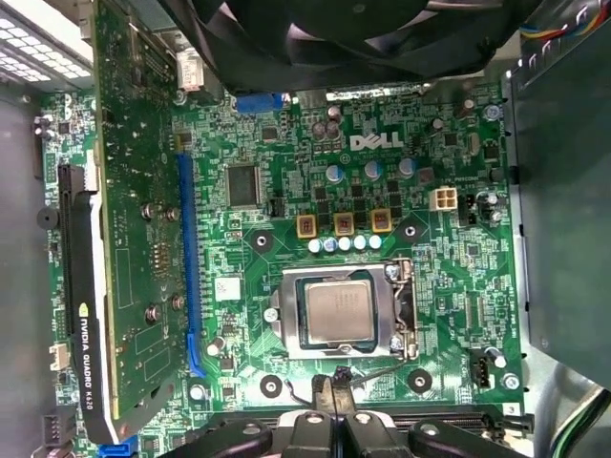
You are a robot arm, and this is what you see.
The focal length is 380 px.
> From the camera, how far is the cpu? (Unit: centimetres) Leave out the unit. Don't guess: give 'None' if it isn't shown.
18.5
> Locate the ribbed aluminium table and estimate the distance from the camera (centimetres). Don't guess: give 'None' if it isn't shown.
None
